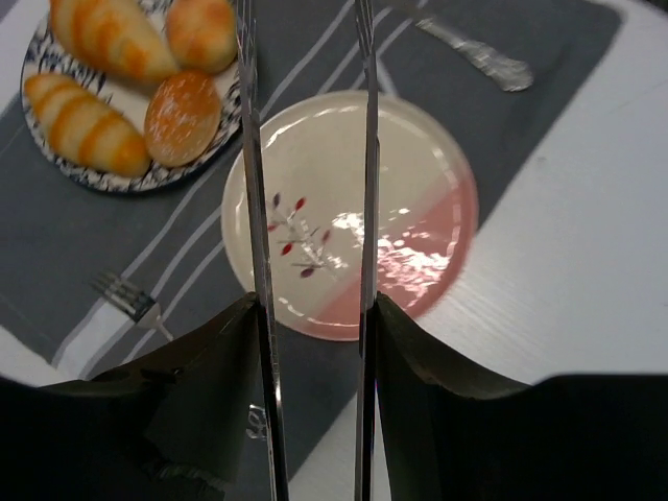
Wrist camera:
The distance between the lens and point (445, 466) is 6.1 cm.
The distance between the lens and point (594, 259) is 32.9 cm.
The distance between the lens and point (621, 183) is 33.4 cm.
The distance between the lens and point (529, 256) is 33.4 cm.
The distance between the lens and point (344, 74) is 35.9 cm.
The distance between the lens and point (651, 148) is 33.5 cm.
